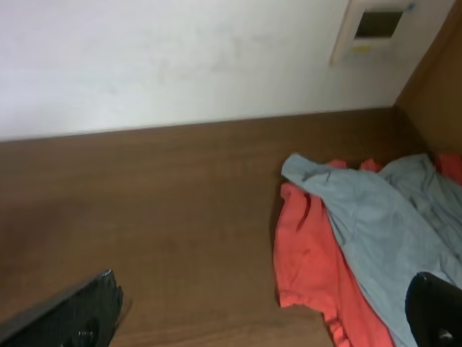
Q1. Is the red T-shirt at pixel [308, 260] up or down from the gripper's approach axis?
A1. down

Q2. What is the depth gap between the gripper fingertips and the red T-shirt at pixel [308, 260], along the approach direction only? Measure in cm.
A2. 31.5

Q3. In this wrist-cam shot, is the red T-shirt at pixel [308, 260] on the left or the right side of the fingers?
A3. right

